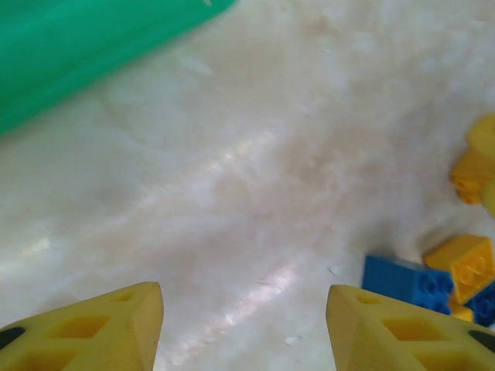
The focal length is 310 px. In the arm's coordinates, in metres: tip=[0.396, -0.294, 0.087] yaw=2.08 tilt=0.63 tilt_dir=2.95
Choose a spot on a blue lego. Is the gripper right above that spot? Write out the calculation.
Blue lego: at (401, 280)
Going straight down, the gripper lands at: (187, 255)
Offset right in the picture ~ 0.121 m
Offset up in the picture ~ -0.019 m
Picture right, in the arm's axes = (cos(yaw), sin(yaw)) = (cos(2.08), sin(2.08)) = (-0.487, 0.873)
Picture up, in the arm's axes = (-sin(yaw), cos(yaw)) = (-0.873, -0.487)
Move = offset right * picture right + offset up * picture up = 0.121 * (-0.487, 0.873) + (-0.019) * (-0.873, -0.487) = (-0.042, 0.115) m
Target = tip + move = (0.396, -0.294) + (-0.042, 0.115) = (0.354, -0.179) m
Distance to move = sqrt((-0.042)**2 + 0.115**2) = 0.122 m
Lined up (within 0.02 m)? 0.122 >= 0.02, so no
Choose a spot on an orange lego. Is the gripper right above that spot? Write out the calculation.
Orange lego: at (466, 255)
Going straight down, the gripper lands at: (187, 255)
Offset right in the picture ~ 0.195 m
Offset up in the picture ~ -0.012 m
Picture right, in the arm's axes = (cos(yaw), sin(yaw)) = (cos(2.08), sin(2.08)) = (-0.487, 0.873)
Picture up, in the arm's axes = (-sin(yaw), cos(yaw)) = (-0.873, -0.487)
Move = offset right * picture right + offset up * picture up = 0.195 * (-0.487, 0.873) + (-0.012) * (-0.873, -0.487) = (-0.084, 0.176) m
Target = tip + move = (0.396, -0.294) + (-0.084, 0.176) = (0.312, -0.118) m
Distance to move = sqrt((-0.084)**2 + 0.176**2) = 0.195 m
Lined up (within 0.02 m)? 0.195 >= 0.02, so no
